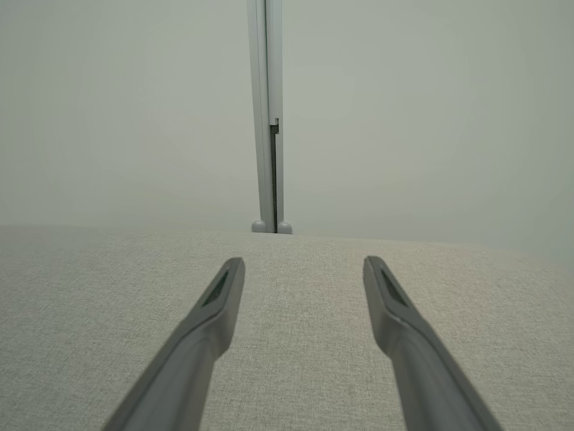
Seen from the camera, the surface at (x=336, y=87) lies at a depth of 0.686 m.
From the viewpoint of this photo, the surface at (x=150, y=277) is 0.347 m away.
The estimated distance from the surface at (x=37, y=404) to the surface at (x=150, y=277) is 0.162 m.
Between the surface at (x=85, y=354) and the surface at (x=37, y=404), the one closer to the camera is the surface at (x=37, y=404).
